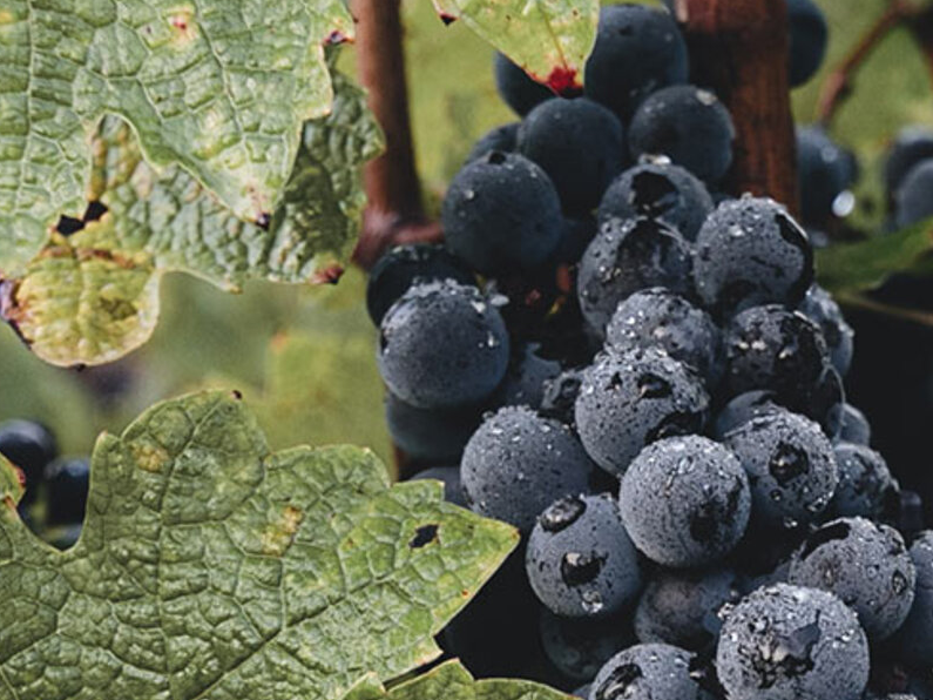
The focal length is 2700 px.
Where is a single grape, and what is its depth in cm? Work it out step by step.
Pixel: (791, 658)
Edge pixels: (722, 625), (864, 692)
Size in the image = √((864 - 722)² + (692 - 625)²) = 157 px
True size ≈ 1.4 cm
Distance = focal length · true size / size in the image = 2700 · 1.4 / 157 = 24.1 cm
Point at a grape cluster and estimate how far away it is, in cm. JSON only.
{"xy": [712, 577], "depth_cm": 25.4}
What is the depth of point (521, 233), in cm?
27.8
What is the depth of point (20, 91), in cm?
25.7
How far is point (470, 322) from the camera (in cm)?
27.2
